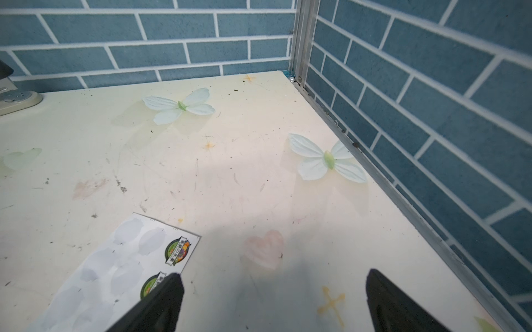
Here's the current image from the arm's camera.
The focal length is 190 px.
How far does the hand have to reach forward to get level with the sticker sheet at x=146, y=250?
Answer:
6 centimetres.
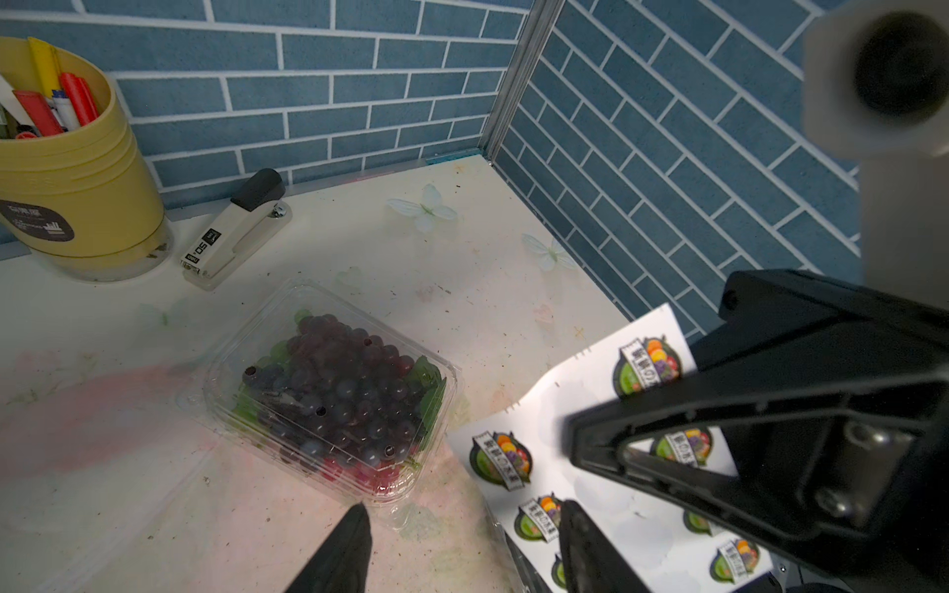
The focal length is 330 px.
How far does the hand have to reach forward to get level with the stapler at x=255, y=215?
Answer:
33 centimetres.
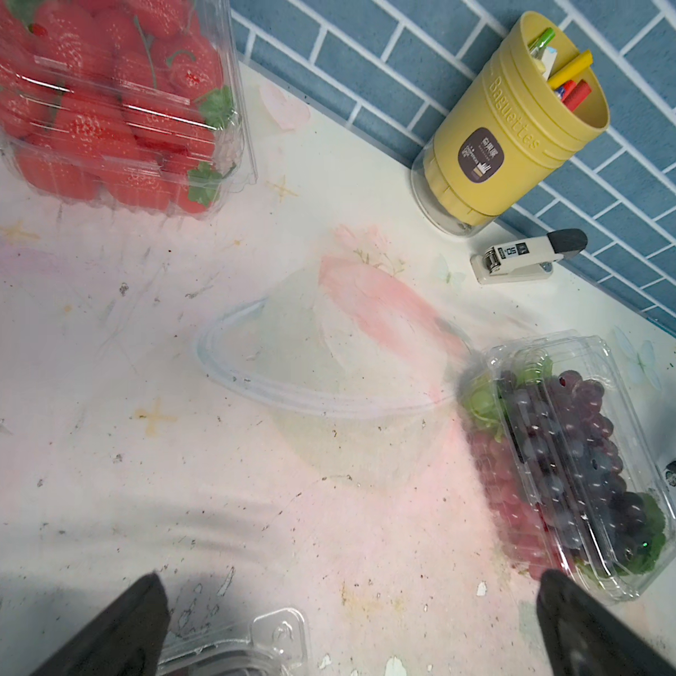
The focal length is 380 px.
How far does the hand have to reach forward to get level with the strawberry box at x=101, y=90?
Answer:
20 centimetres.
